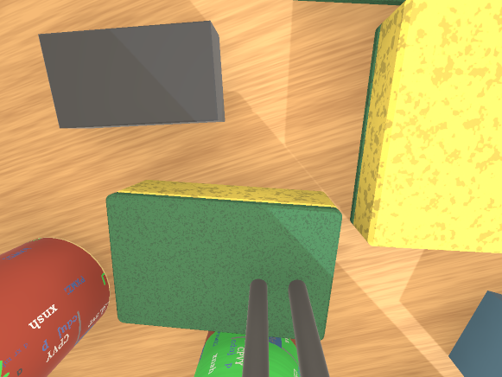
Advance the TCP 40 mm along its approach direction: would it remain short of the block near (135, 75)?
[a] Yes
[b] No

b

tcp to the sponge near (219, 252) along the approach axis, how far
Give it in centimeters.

0.7 cm

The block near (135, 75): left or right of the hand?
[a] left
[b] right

a

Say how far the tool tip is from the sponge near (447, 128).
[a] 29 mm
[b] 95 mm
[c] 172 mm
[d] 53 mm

b

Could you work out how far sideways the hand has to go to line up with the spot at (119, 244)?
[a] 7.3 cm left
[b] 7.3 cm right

a

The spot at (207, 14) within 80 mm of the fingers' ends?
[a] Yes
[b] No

b

